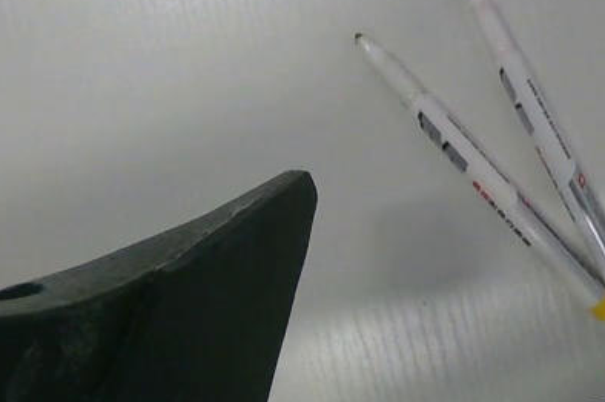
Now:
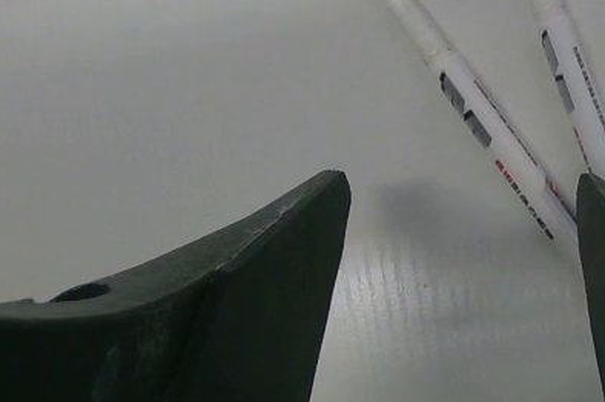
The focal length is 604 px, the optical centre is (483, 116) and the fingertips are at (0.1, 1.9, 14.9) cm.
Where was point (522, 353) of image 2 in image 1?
[516, 355]
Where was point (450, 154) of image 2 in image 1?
[432, 182]
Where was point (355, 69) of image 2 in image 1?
[345, 119]
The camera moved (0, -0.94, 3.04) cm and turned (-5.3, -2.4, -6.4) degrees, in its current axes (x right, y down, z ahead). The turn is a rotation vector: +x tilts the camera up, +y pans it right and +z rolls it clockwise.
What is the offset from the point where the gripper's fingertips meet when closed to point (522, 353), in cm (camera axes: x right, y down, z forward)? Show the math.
Match in image 1: (516, 355)
Lens distortion: small
With the camera's turn undone = (516, 355) rotated by (5.3, 2.4, 6.4) degrees = (517, 297)
Disparity in y = 297 - 353 = -56 px
Pixels from centre = 297 - 116 = 181 px
Depth = (focal length * move down - pixels from centre * move ahead) / disparity = (604 * (-0.94) - 181 * 3.04) / (-56) = (-567.76 - 550.24) / (-56) = -1118 / (-56) = 20.0 cm
Right of the camera = (x - centre x) * depth / focal length = (522 - 483) * 20.0 / 604 = 1.3 cm
Down from the camera = (y - centre y) * depth / focal length = (353 - 116) * 20.0 / 604 = 7.8 cm
Offset = (right, down, depth) - fingertips = (1.3, 7.8, 20.0) - (0.1, 1.9, 14.9) = (1.2, 5.9, 5.1) cm
Would closing now pinch that exact spot? no
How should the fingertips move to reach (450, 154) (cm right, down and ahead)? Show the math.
Match in image 1: (432, 182)
Lens distortion: small
With the camera's turn undone = (432, 182) rotated by (5.3, 2.4, 6.4) degrees = (454, 121)
Disparity in y = 121 - 154 = -33 px
Pixels from centre = 121 - 116 = 5 px
Depth = (focal length * move down - pixels from centre * move ahead) / disparity = (604 * (-0.94) - 5 * 3.04) / (-33) = (-567.76 - 15.2) / (-33) = -582.96 / (-33) = 17.7 cm
Right of the camera = (x - centre x) * depth / focal length = (450 - 483) * 17.7 / 604 = -1.0 cm
Down from the camera = (y - centre y) * depth / focal length = (154 - 116) * 17.7 / 604 = 1.1 cm
Offset = (right, down, depth) - fingertips = (-1.0, 1.1, 17.7) - (0.1, 1.9, 14.9) = (-1.1, -0.8, 2.8) cm
Would closing now pinch that exact spot? no
